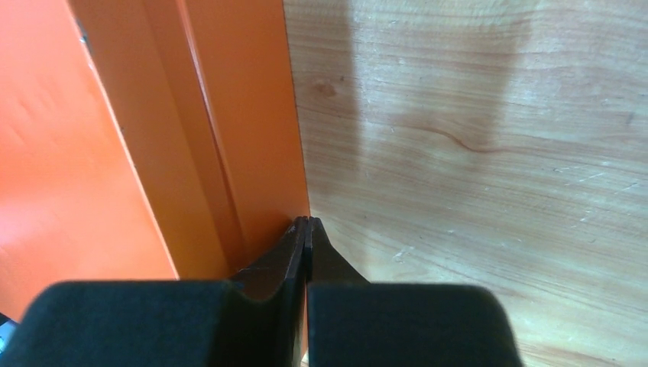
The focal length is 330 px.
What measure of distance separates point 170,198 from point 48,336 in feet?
0.196

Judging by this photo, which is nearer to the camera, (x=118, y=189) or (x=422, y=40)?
(x=118, y=189)

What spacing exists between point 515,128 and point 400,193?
0.160 ft

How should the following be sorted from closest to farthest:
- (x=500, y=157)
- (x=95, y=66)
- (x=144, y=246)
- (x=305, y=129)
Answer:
(x=95, y=66)
(x=144, y=246)
(x=500, y=157)
(x=305, y=129)

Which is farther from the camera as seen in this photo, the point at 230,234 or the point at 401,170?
the point at 401,170

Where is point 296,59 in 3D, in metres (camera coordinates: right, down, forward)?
(-0.010, -0.048, 0.130)

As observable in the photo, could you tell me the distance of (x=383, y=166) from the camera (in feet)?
0.447

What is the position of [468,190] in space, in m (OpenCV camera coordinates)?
(0.057, 0.004, 0.126)

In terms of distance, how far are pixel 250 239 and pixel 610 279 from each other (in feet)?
0.433

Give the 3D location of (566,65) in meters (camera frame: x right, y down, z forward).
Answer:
(0.073, -0.034, 0.096)

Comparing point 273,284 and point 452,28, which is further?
point 452,28

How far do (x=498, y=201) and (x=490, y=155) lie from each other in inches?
0.75

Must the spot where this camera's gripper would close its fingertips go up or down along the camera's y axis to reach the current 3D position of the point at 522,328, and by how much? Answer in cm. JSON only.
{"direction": "down", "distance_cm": 4.5}

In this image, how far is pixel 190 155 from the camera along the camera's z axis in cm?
9.1

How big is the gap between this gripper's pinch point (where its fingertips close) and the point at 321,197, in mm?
16

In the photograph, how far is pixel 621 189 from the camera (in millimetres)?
105

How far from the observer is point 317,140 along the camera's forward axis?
14.3cm

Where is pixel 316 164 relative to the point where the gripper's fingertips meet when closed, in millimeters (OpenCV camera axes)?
(4, -27, 0)

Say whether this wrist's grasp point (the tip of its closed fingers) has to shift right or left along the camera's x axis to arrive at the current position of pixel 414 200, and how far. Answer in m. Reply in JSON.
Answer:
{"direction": "right", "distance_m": 0.045}

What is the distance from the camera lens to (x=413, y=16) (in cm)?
10.7

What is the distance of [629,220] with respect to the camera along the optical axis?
0.354 feet

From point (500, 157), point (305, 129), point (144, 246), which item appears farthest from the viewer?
point (305, 129)

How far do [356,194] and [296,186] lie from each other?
27 mm

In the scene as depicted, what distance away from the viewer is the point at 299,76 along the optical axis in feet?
0.436

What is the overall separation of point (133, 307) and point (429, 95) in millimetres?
110

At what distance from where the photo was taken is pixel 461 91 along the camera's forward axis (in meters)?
0.111

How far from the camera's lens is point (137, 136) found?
0.254 feet
